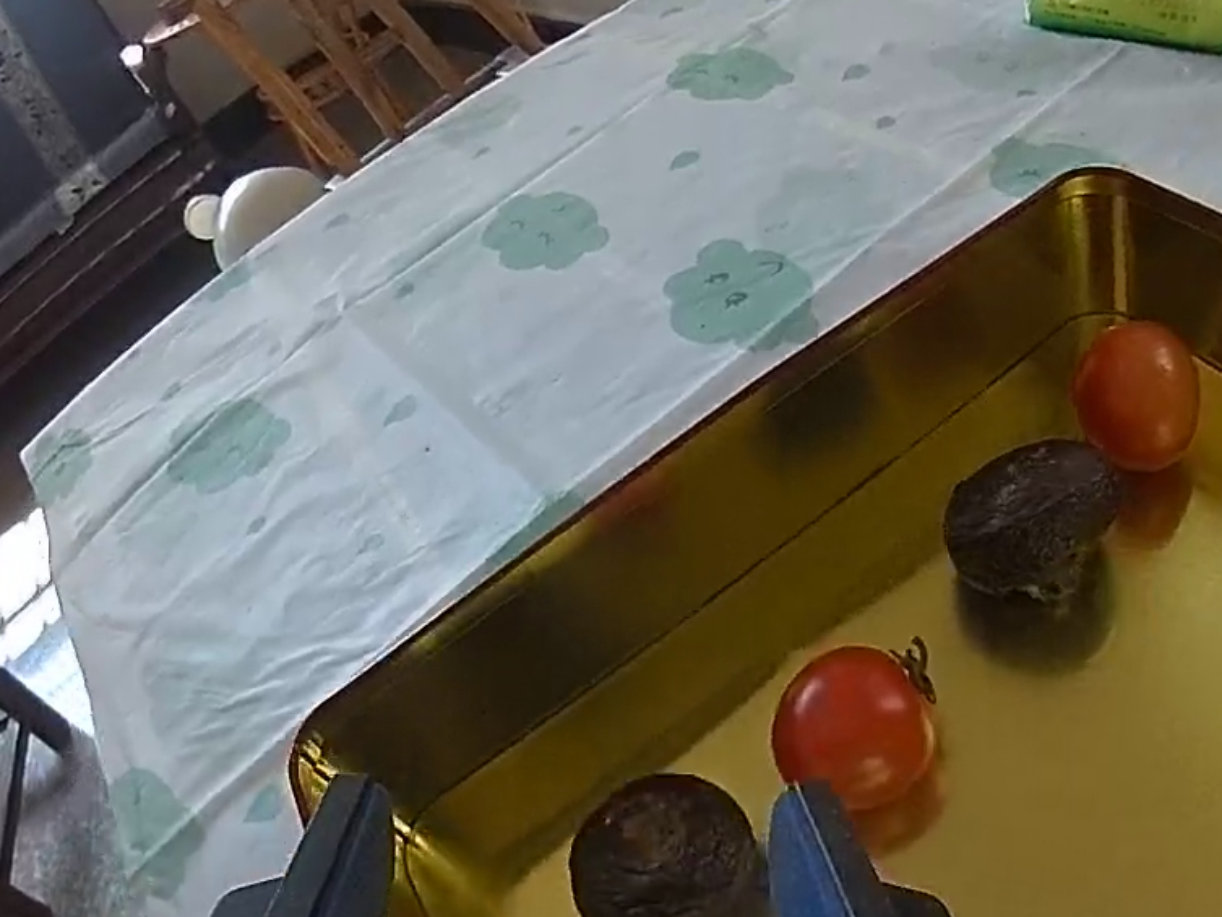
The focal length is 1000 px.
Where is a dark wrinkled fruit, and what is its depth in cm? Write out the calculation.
Location: (667, 870)
Opposite edges: (574, 904), (747, 818)
Size in the image = sqrt((747 - 574)^2 + (904 - 818)^2) = 193 px
Real size: about 3.6 cm
Distance from the camera = focal length * real size / size in the image = 1000 * 3.6 / 193 = 18.7 cm
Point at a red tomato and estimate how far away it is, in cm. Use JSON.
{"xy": [856, 727], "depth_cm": 17.7}
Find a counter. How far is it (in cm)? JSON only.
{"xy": [409, 351], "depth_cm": 36.0}
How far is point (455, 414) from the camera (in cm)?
32.5
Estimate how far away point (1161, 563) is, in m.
0.194
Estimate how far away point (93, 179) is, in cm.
191.6
